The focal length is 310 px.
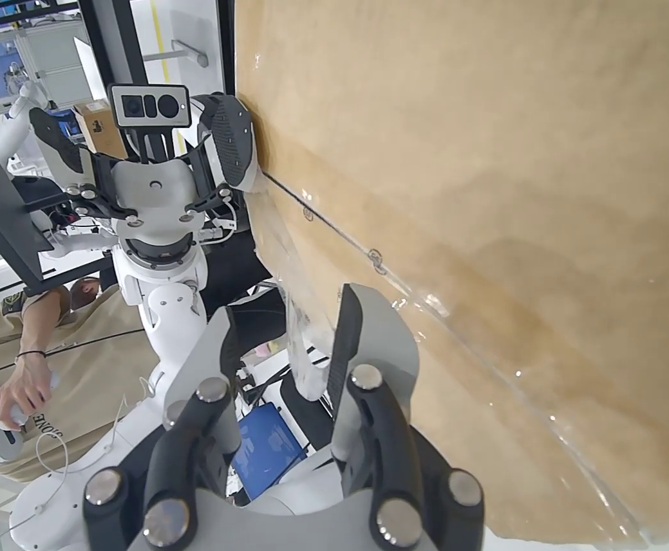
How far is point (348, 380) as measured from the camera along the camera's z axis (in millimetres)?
83

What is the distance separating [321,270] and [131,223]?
15.2 cm

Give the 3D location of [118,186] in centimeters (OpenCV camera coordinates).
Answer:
(-15.7, -6.4, 21.0)

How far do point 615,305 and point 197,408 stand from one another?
0.124 metres

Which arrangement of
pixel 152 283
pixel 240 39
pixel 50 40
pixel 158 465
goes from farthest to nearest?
pixel 50 40
pixel 152 283
pixel 240 39
pixel 158 465

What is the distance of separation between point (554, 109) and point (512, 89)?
14mm

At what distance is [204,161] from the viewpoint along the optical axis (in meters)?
0.227

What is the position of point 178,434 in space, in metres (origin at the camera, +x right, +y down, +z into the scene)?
(-0.036, 0.037, 0.065)

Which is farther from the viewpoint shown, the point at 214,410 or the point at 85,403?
the point at 85,403

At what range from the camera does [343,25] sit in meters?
0.136

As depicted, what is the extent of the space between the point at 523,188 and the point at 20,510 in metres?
0.648

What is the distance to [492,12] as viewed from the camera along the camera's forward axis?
95 mm

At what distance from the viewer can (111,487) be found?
5.7 centimetres

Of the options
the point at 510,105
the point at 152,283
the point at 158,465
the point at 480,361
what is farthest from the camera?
the point at 152,283

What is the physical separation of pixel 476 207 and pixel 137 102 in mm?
283

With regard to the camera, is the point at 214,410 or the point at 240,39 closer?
the point at 214,410

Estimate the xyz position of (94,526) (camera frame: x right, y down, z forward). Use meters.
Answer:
(-0.047, 0.050, 0.051)

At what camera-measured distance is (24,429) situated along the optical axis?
0.591 metres

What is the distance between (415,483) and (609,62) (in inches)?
4.39

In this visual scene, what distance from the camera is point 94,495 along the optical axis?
5.5 centimetres

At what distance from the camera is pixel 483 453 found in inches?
6.57

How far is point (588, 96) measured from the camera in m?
0.086

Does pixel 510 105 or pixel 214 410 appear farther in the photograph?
pixel 510 105
